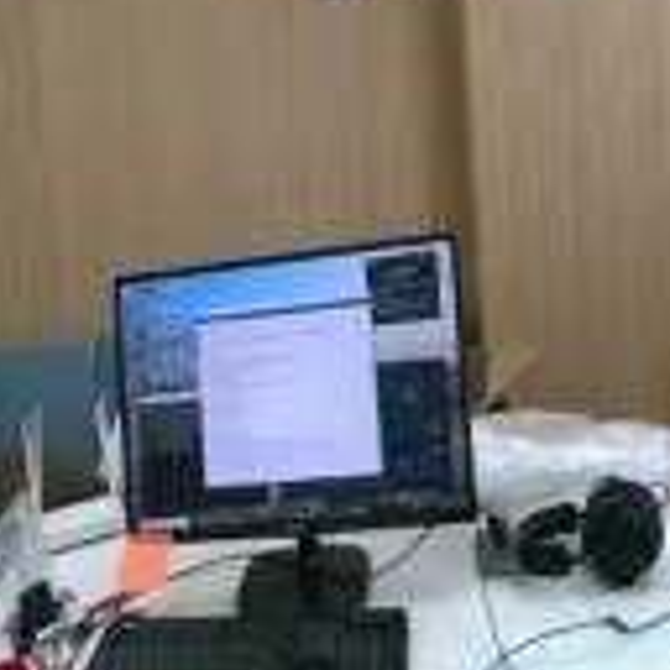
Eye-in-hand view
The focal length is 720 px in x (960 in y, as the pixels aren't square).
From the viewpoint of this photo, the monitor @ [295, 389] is 109.4 cm away.
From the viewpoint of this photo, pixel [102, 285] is 266.0 cm away.
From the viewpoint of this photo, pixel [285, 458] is 109.8 cm away.
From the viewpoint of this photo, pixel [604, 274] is 257.8 cm away.
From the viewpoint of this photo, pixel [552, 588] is 106.4 cm away.
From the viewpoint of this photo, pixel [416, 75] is 262.0 cm away.
